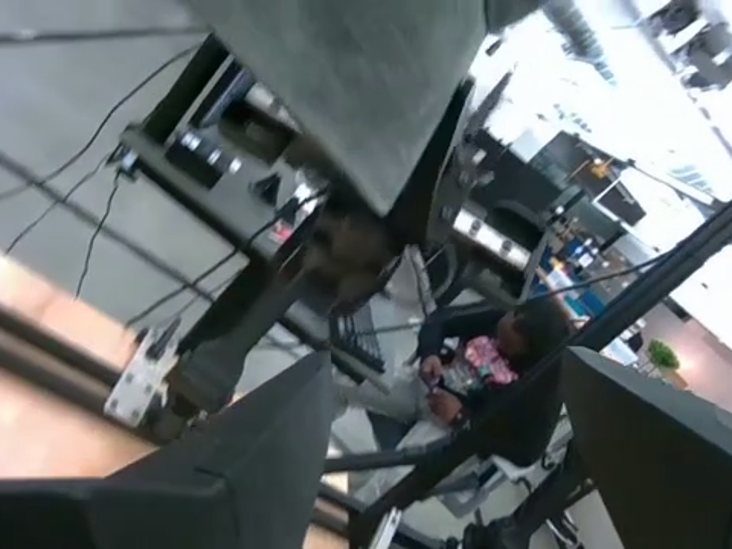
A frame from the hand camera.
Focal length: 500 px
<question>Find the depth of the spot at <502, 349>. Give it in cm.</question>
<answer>174.5 cm</answer>
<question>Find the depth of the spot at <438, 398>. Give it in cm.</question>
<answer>176.0 cm</answer>
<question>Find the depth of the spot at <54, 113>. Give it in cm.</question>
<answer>280.6 cm</answer>
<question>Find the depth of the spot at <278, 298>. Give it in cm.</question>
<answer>64.8 cm</answer>
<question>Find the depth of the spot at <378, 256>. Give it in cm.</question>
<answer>31.6 cm</answer>
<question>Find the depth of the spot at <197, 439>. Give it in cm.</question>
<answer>6.8 cm</answer>
